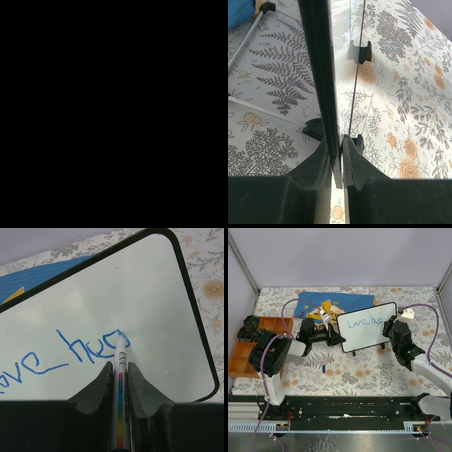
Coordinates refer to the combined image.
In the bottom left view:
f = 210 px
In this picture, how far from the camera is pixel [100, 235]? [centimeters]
50.5 cm

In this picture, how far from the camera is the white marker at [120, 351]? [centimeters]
17.1 cm

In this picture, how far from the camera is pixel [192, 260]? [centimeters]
38.3 cm

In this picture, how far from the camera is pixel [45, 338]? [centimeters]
20.6 cm

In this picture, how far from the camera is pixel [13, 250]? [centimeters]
55.3 cm

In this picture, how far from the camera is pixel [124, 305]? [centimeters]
19.0 cm

